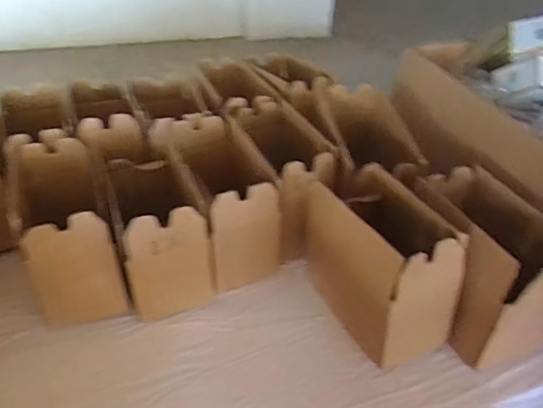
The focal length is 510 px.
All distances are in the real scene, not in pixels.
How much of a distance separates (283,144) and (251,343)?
34.1 cm

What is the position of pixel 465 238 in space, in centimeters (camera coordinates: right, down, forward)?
(20.1, 3.6, 52.7)

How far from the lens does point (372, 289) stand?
0.548m

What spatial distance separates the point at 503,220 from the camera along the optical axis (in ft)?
2.034

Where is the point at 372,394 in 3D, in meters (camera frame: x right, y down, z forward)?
(0.117, 0.220, 0.588)

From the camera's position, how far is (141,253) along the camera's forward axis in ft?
1.914

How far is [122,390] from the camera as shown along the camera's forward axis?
1.959ft

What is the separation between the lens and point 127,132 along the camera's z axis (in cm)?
76.2

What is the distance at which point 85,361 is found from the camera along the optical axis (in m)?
0.625

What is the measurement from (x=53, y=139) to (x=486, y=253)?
1.898 feet

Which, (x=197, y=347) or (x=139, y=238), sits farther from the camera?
(x=197, y=347)

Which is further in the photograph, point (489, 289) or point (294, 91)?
point (294, 91)

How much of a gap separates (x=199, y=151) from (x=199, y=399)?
349 mm

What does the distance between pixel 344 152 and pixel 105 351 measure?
400mm

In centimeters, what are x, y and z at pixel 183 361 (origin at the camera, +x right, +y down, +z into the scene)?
(-10.8, 19.3, 62.5)

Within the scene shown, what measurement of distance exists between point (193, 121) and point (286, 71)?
0.380 metres

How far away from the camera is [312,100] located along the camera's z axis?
2.667 ft

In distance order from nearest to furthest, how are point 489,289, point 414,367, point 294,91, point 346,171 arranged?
point 489,289 → point 414,367 → point 346,171 → point 294,91

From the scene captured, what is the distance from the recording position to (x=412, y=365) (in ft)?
2.003

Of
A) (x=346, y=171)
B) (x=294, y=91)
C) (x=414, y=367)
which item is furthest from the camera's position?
(x=294, y=91)

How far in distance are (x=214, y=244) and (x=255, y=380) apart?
172mm

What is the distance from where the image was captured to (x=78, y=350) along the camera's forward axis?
2.079 ft

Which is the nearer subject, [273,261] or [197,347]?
[197,347]
